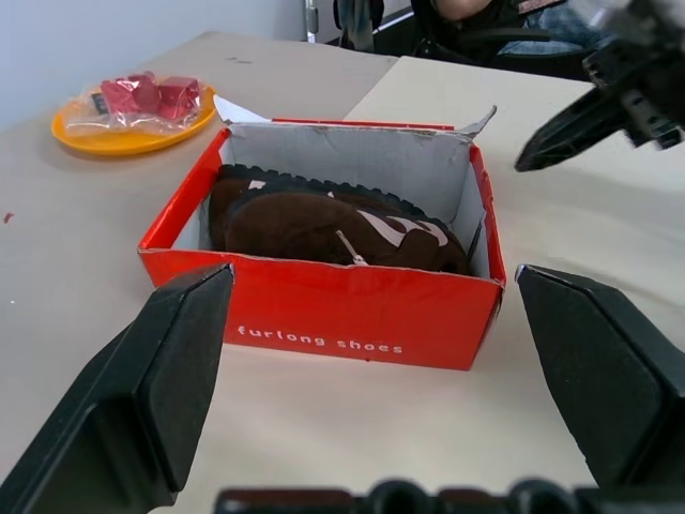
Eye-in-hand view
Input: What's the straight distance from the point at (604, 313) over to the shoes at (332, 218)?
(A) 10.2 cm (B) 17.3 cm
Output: B
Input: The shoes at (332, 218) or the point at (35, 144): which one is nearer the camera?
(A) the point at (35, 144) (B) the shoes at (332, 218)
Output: B
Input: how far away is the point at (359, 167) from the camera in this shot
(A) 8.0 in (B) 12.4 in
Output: B
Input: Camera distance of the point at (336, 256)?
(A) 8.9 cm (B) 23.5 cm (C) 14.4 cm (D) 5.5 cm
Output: B
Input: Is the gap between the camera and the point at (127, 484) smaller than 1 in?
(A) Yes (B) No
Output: B
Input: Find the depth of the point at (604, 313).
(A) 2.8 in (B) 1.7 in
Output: A
